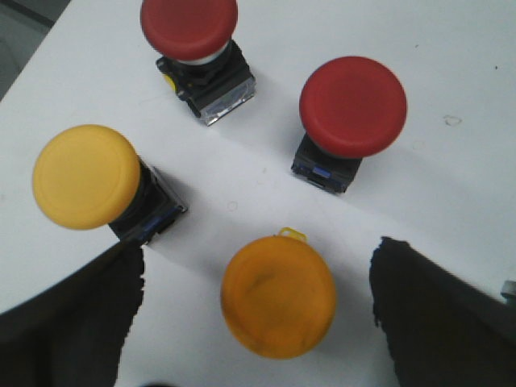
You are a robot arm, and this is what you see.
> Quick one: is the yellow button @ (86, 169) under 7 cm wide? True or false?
True.
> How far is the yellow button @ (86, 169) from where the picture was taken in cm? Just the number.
14.2
